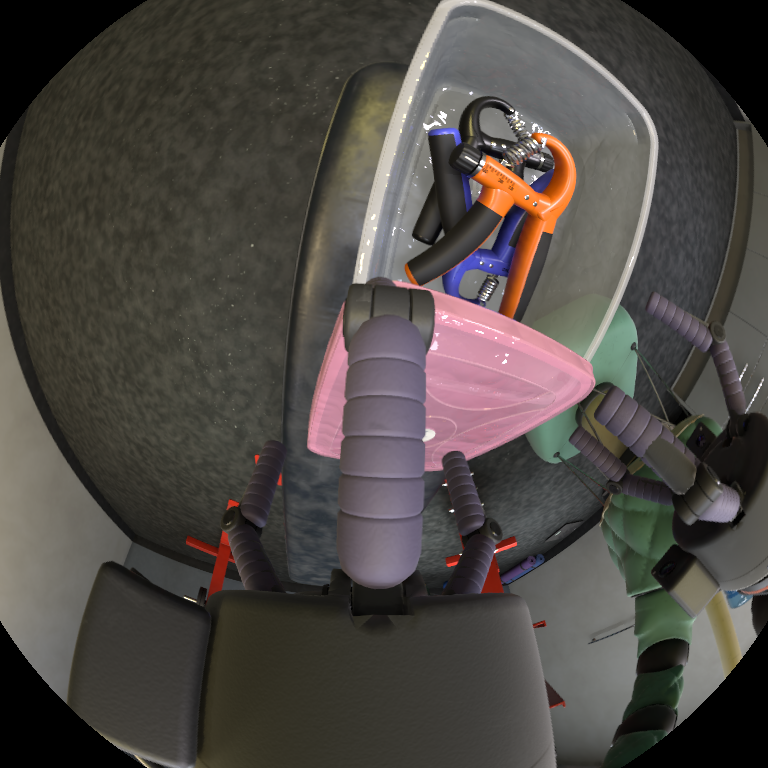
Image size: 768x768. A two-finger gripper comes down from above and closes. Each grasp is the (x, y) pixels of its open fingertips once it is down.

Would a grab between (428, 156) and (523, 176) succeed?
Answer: Yes

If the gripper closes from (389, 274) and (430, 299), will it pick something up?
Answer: No

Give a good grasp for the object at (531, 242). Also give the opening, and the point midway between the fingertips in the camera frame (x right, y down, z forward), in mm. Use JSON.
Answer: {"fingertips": [[447, 207], [487, 242]], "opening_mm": 39, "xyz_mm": [60, -113, 164]}

